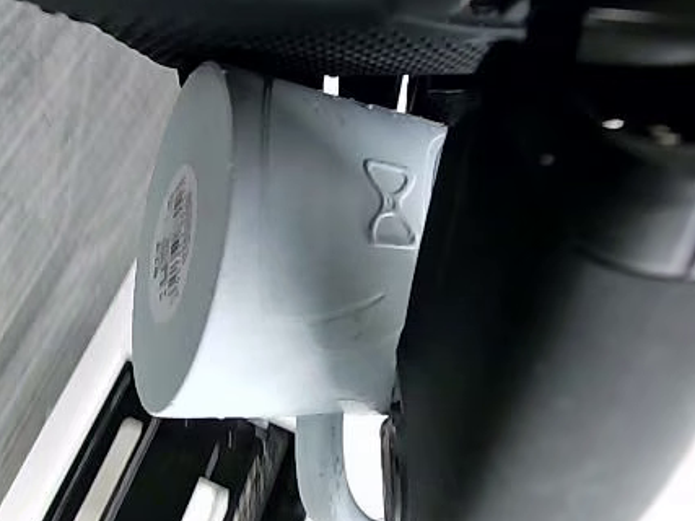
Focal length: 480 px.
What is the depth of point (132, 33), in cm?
7.0
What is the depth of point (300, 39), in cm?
7.0
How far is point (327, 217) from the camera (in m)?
0.075
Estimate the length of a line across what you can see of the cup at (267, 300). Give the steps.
True size ≈ 5.6 cm
Opposite edges: (243, 417), (313, 87)
Apparent size = √((313 − 243)² + (417 − 87)²) = 337 px
